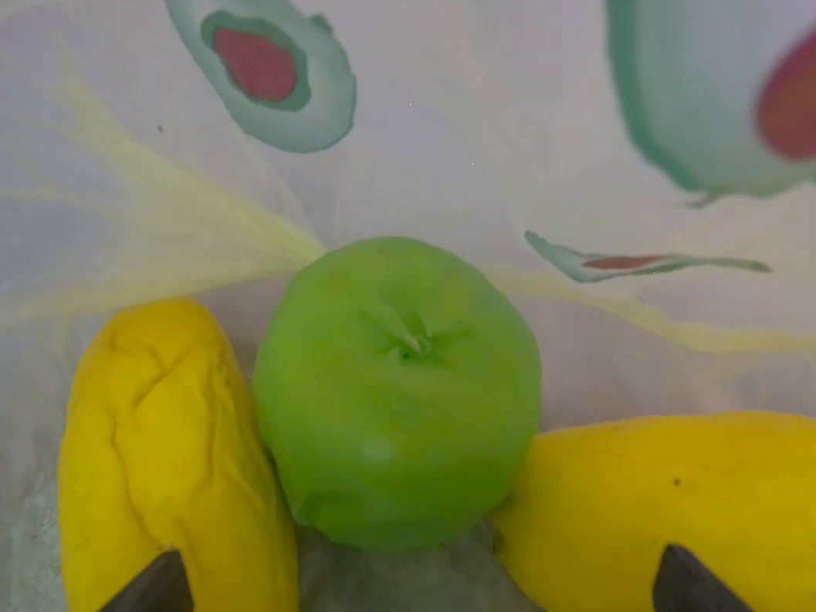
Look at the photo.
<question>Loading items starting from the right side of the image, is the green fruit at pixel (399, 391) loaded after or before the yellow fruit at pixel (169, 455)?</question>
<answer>before</answer>
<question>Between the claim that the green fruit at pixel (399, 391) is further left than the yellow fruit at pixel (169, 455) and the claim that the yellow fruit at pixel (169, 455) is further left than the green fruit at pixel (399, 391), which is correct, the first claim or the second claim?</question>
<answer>the second claim</answer>
